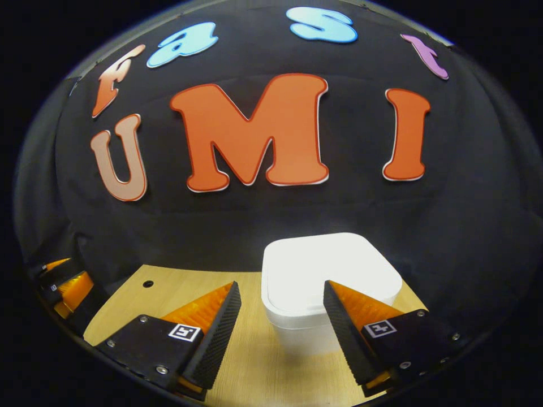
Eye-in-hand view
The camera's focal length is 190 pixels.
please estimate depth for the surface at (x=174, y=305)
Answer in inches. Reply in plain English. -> It's roughly 17.4 inches from the lens.
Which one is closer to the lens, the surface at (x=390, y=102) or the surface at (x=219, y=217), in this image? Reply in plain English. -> The surface at (x=390, y=102) sits closer.
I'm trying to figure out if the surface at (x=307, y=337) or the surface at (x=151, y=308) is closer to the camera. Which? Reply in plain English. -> Closer: the surface at (x=307, y=337)
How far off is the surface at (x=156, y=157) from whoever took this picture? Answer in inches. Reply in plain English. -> It's about 15.4 inches away.
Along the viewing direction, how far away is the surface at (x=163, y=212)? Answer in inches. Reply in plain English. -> Depth: 19.2 inches.
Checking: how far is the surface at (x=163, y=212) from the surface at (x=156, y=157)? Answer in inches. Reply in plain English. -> Estimated: 7.6 inches.
